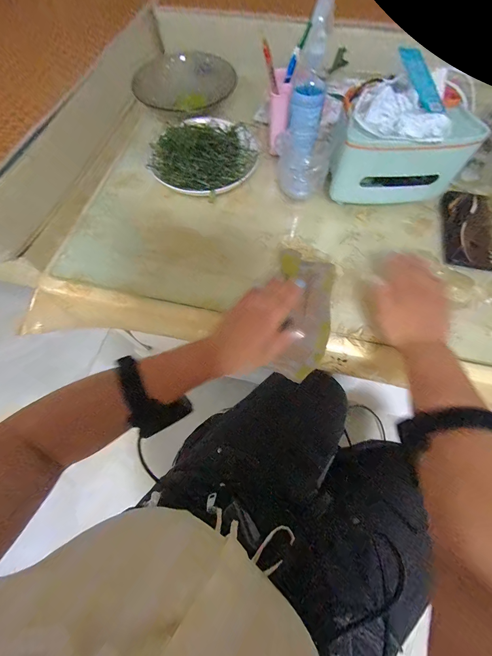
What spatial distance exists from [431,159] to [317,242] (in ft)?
0.649

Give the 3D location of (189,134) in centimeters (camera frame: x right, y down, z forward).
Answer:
(-10.3, -35.5, 48.0)

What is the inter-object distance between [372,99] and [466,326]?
14.04 inches

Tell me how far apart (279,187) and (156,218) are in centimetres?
23.6

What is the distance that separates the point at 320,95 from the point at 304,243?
0.225 m

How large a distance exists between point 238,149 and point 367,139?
0.241 metres

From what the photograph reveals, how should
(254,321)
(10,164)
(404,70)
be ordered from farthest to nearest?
1. (10,164)
2. (404,70)
3. (254,321)

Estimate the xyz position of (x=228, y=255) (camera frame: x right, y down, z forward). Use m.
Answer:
(-0.030, -0.129, 0.463)

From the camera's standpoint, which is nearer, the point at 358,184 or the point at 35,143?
the point at 358,184

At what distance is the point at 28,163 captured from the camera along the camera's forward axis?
697 millimetres

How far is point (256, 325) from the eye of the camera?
0.326 m

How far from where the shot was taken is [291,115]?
0.431m

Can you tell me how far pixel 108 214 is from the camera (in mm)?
477

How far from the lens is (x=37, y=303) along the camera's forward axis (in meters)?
0.449

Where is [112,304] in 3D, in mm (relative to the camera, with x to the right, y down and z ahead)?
(-222, -39, 435)

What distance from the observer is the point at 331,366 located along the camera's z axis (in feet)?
1.350

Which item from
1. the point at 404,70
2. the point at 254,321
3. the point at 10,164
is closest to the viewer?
the point at 254,321

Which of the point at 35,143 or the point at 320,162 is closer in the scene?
the point at 320,162

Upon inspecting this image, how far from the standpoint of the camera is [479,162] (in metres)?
0.458

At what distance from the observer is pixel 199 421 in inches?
28.55

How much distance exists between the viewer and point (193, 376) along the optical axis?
0.312m

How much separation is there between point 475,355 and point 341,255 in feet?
0.787

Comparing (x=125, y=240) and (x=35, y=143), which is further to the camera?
(x=35, y=143)
